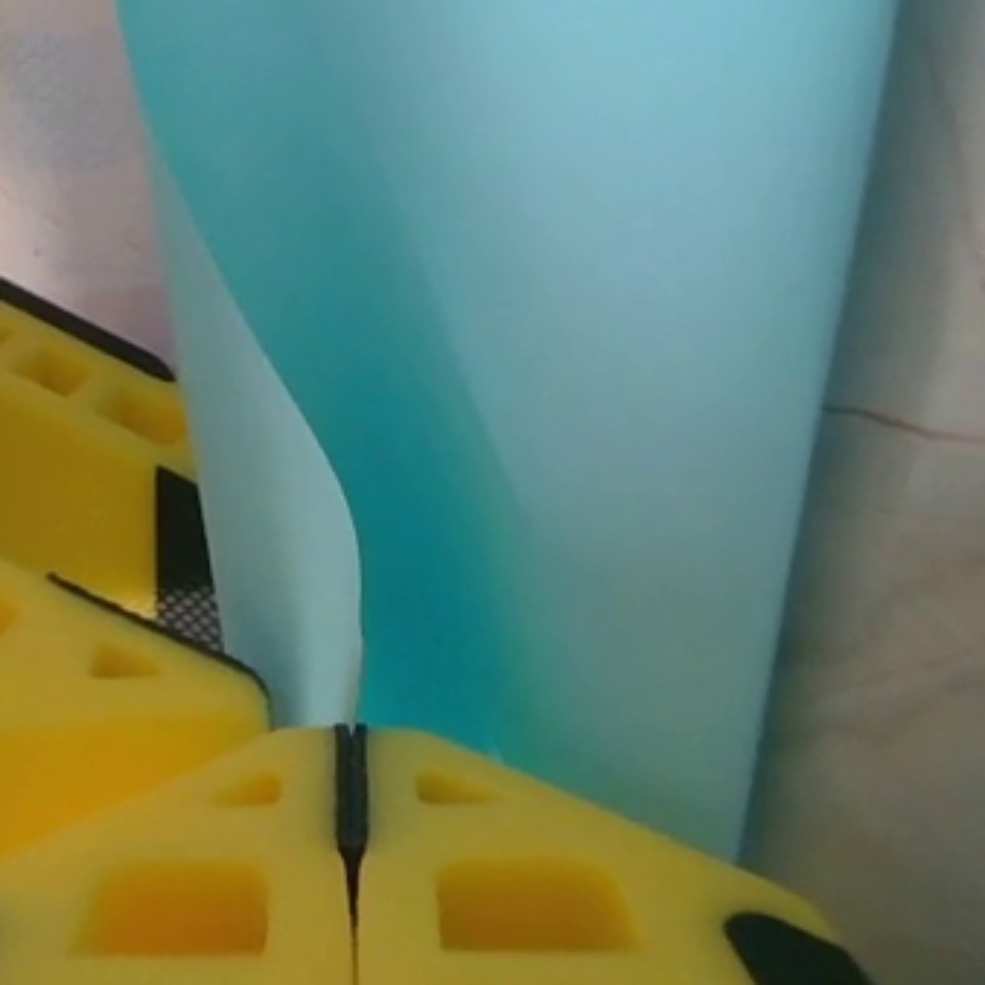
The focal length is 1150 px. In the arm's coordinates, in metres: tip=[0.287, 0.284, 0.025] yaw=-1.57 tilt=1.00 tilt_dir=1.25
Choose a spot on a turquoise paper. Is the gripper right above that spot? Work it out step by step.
Turquoise paper: pixel (508, 21)
Going straight down, the gripper lands at: (488, 739)
Gap right in the picture ≈ 0.002 m
Gap up in the picture ≈ 0.061 m
Picture right, in the arm's axes = (cos(yaw), sin(yaw)) = (cos(-1.57), sin(-1.57)) = (0.001, -1.000)
Picture up, in the arm's axes = (-sin(yaw), cos(yaw)) = (1.000, 0.001)
Move = gap right × picture right + gap up × picture up = 0.002 × (0.001, -1.000) + 0.061 × (1.000, 0.001) = (0.061, -0.002) m
Target = tip + move = (0.287, 0.284) + (0.061, -0.002) = (0.348, 0.282) m
Distance to move = √(0.061² + (-0.002)²) = 0.061 m
Lined up (within 0.02 m)? 0.061 ≥ 0.02, so no
